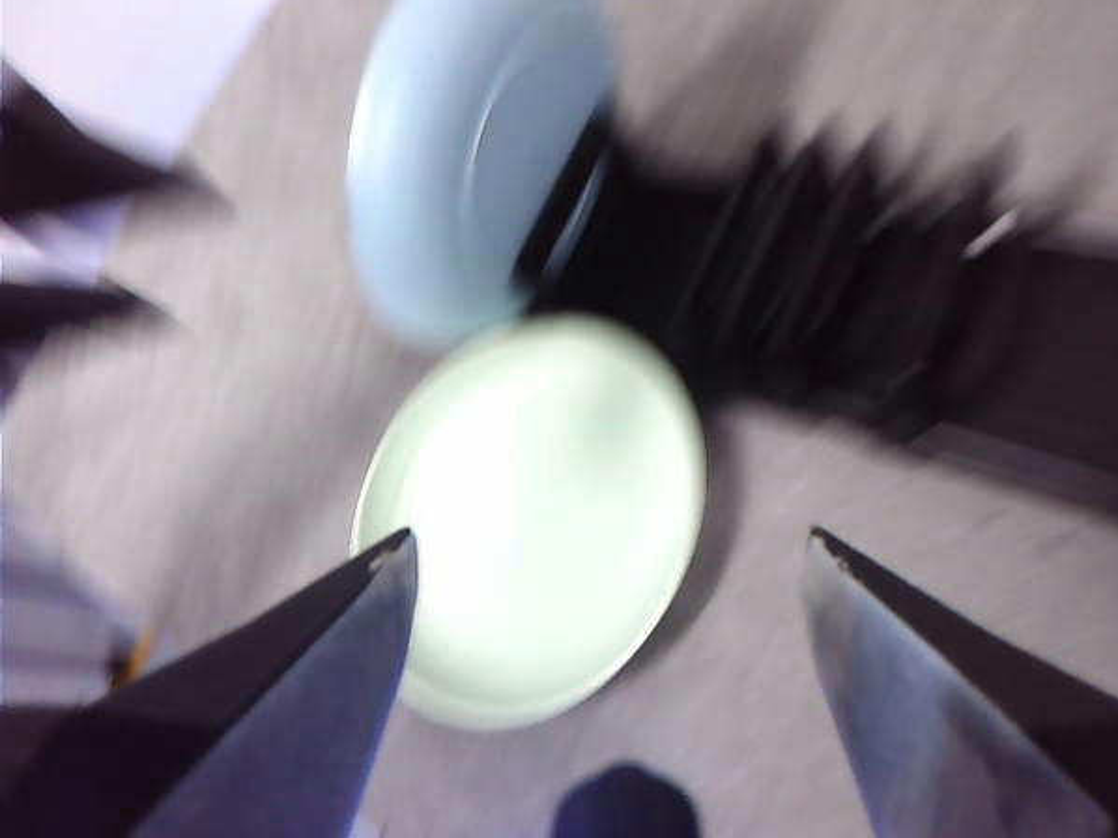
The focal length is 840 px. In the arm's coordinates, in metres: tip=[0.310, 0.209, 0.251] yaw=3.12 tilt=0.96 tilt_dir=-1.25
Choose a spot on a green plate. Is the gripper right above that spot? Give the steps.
Green plate: at (544, 504)
Spot straight below the gripper: (878, 736)
Gap right in the picture ≈ -0.151 m
Gap up in the picture ≈ 0.116 m
Picture right, in the arm's axes = (cos(yaw), sin(yaw)) = (cos(3.12), sin(3.12)) = (-1.000, 0.022)
Picture up, in the arm's axes = (-sin(yaw), cos(yaw)) = (-0.022, -1.000)
Move = gap right × picture right + gap up × picture up = -0.151 × (-1.000, 0.022) + 0.116 × (-0.022, -1.000) = (0.148, -0.119) m
Target = tip + move = (0.310, 0.209) + (0.148, -0.119) = (0.458, 0.090) m
Length of the move = √(0.148² + (-0.119)²) = 0.190 m
Lined up (within 0.02 m)? 0.190 ≥ 0.02, so no
